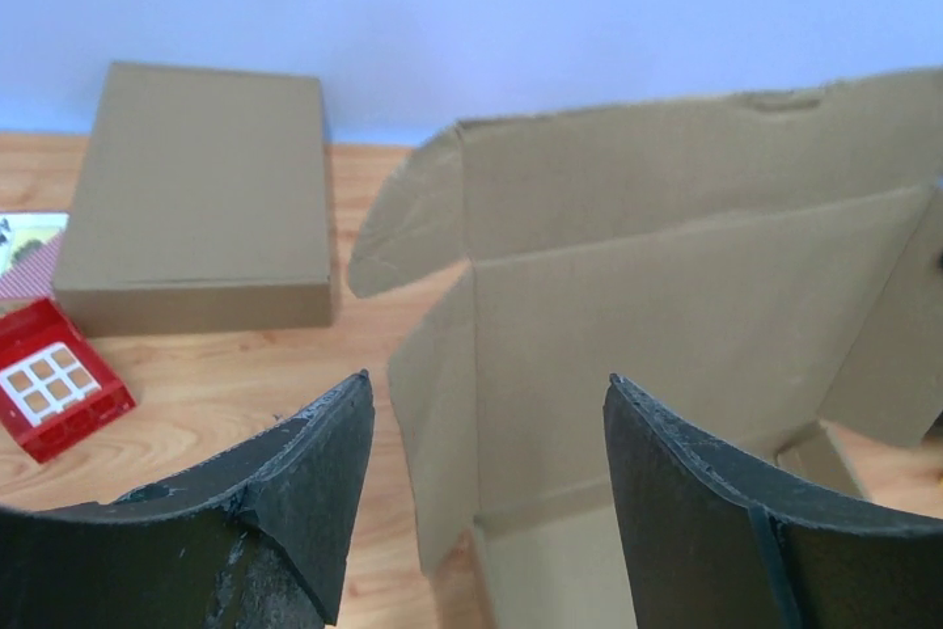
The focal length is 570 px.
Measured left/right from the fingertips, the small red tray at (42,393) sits 31.2 centimetres to the left.
